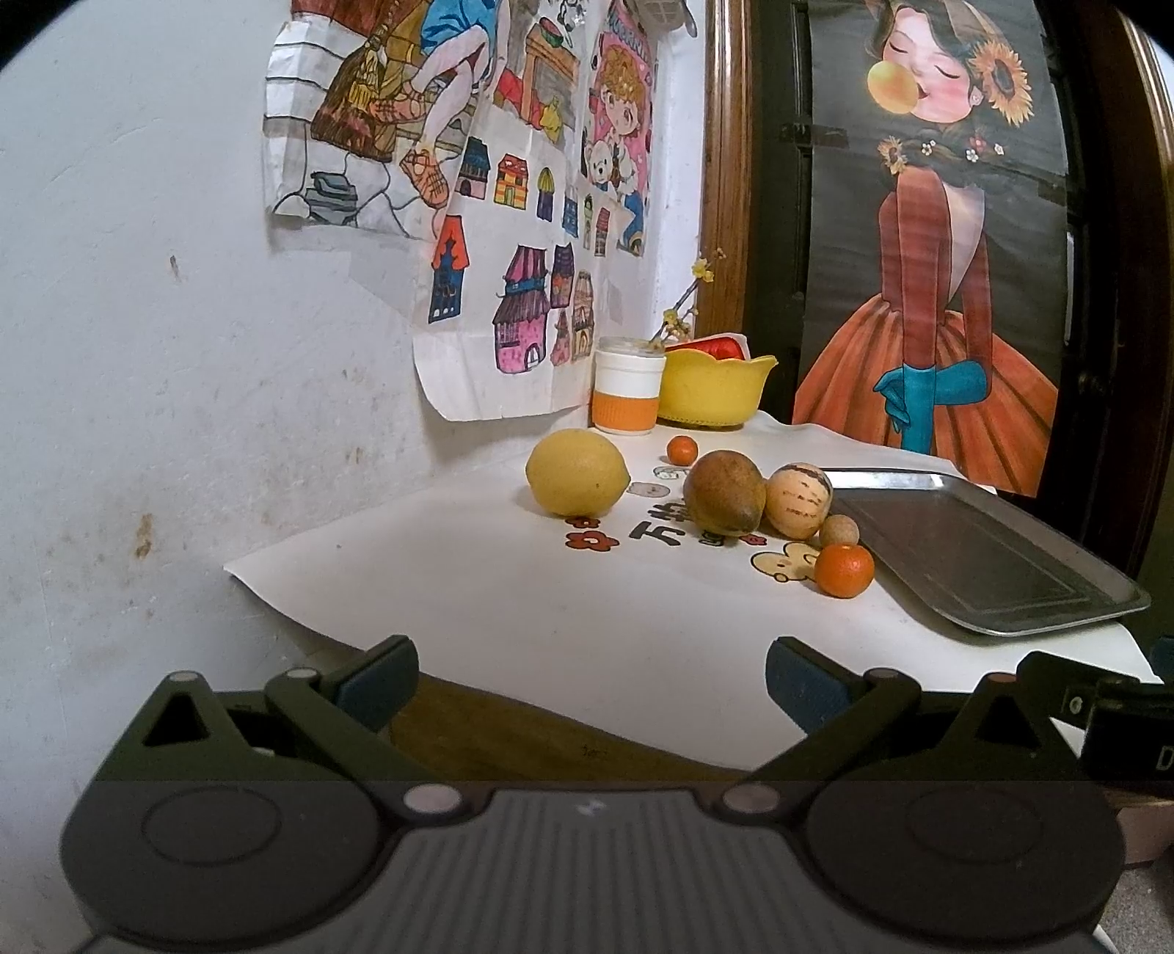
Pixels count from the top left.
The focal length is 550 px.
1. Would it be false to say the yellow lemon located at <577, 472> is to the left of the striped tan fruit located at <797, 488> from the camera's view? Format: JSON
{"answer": "no"}
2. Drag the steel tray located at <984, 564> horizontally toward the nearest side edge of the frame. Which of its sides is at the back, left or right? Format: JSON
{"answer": "left"}
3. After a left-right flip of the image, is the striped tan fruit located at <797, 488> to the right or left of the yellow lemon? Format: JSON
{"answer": "left"}
